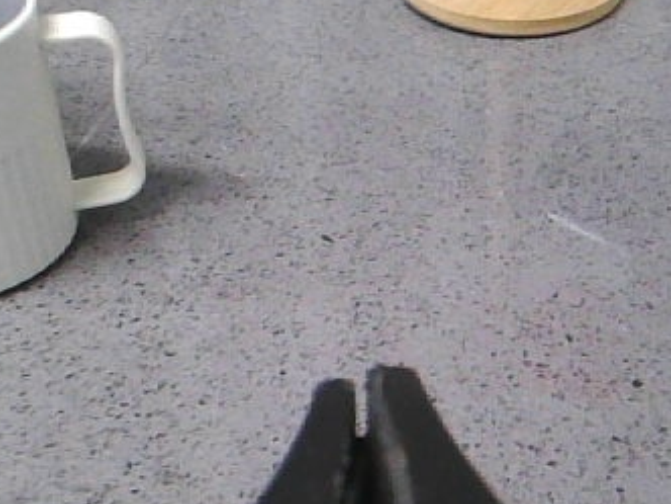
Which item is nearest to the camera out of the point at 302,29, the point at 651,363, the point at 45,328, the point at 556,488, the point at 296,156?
the point at 556,488

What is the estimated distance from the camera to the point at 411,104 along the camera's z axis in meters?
0.455

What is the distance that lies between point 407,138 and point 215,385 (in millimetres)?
158

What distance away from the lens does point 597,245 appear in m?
0.367

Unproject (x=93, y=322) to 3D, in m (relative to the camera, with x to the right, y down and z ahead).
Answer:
(-0.084, 0.024, 0.351)

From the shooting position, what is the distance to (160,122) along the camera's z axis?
0.455 m

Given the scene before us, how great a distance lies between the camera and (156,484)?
0.972 ft

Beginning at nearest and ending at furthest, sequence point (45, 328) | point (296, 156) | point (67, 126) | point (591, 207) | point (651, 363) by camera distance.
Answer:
point (651, 363) < point (45, 328) < point (591, 207) < point (296, 156) < point (67, 126)

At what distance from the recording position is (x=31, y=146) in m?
0.341

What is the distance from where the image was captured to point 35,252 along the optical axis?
1.189ft

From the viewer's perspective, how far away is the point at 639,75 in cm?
46.3

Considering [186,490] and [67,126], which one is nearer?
[186,490]

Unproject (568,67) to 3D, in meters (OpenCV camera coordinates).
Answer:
(0.113, -0.089, 0.472)

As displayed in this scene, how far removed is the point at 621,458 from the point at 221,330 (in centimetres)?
13.7

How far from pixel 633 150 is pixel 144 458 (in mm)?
237

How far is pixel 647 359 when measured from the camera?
322 millimetres

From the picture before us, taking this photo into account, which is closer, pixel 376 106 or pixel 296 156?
pixel 296 156

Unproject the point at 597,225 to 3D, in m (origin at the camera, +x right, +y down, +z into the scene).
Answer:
(0.100, -0.010, 0.376)

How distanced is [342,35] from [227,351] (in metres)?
0.231

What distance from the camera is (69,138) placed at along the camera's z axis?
0.447 meters

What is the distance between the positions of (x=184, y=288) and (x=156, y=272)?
1.5 centimetres

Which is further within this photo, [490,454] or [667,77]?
[667,77]

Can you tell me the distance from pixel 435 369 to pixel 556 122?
6.34 inches
